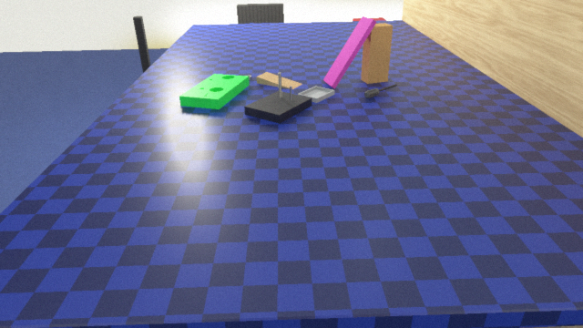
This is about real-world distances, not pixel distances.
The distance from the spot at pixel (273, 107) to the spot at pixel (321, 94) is 19.3 cm.
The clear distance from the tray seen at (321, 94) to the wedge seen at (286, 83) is 5.6 cm.
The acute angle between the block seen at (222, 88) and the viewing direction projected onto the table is 17 degrees.
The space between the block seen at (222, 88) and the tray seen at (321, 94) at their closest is 16.8 cm.
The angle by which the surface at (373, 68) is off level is 90 degrees.
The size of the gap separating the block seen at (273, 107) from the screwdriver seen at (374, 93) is 15.0 cm.
